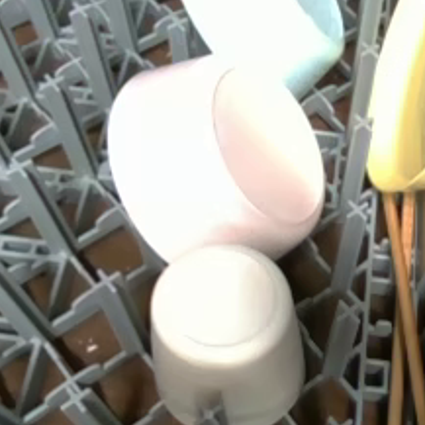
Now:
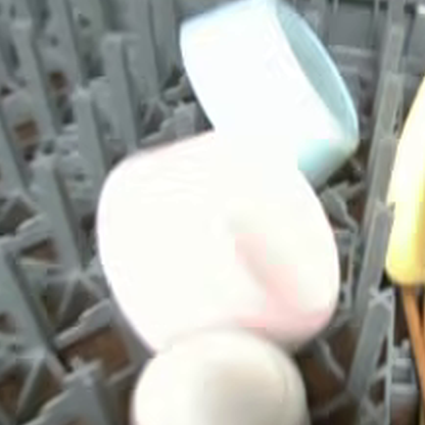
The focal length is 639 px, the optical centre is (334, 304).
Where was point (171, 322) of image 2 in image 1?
[178, 238]
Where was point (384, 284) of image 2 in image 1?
[366, 188]
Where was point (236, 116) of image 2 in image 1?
[230, 35]
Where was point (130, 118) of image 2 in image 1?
[124, 18]
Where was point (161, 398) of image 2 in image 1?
[173, 305]
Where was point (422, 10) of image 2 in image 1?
out of view
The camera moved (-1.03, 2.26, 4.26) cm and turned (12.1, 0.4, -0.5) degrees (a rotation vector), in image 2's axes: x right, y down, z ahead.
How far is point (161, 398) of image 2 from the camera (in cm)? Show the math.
In image 1: (173, 305)
Lens distortion: small
Without the rotation = (173, 305) rotated by (-12.1, -0.4, 0.5) degrees = (164, 441)
Disparity in y = 441 - 398 = 43 px
Pixels from centre = 441 - 304 = 137 px
Depth = (focal length · move down - pixels from centre · move ahead) / disparity = (639 · 2.26 - 137 · 4.26) / 43 = (1444.14 - 583.62) / 43 = 860.52 / 43 = 20.0 cm
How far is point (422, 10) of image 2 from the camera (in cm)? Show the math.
In image 1: out of view, so can't triangulate
Depth by eye ≈ 47.8 cm
